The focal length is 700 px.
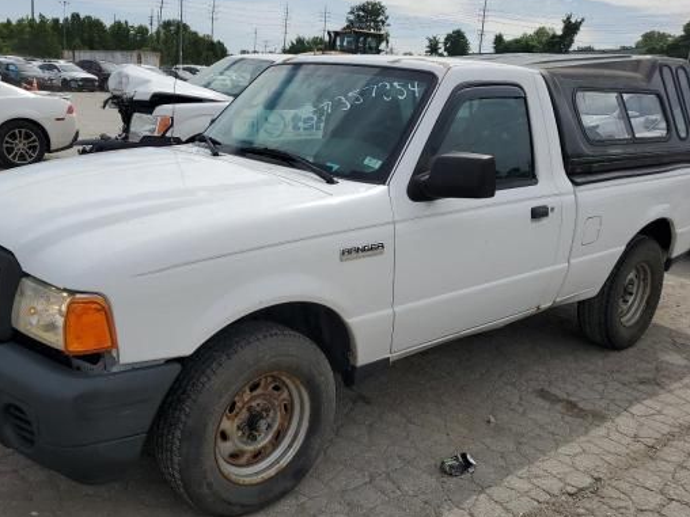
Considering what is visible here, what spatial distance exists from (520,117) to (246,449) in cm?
224

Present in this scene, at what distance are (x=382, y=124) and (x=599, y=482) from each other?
6.47 ft

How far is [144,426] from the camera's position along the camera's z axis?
2429 millimetres

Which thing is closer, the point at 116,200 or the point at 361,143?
the point at 116,200

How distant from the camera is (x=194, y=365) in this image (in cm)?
257

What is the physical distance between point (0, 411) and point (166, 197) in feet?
3.24

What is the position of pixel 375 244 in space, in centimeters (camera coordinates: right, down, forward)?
(13, -6, 300)

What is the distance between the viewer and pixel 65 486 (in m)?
3.02

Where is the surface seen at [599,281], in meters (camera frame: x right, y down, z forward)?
(1.61, 0.15, 4.50)

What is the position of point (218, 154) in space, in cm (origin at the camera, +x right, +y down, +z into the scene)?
(-66, -54, 362)

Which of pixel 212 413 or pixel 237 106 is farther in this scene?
pixel 237 106

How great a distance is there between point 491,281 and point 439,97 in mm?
971

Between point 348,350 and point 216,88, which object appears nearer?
point 348,350

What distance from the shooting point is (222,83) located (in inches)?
387

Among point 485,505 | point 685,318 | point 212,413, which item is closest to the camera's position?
point 212,413

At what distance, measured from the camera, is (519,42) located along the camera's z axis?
61.9 metres

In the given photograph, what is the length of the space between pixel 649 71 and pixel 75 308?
4.21 metres

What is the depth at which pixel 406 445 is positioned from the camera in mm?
3543

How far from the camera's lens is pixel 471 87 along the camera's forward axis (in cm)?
350

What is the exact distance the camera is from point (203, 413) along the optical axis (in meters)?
2.55

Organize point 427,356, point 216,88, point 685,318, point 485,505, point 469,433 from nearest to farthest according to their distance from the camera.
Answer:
point 485,505, point 469,433, point 427,356, point 685,318, point 216,88

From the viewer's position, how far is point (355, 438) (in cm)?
358

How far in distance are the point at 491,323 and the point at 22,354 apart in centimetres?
236
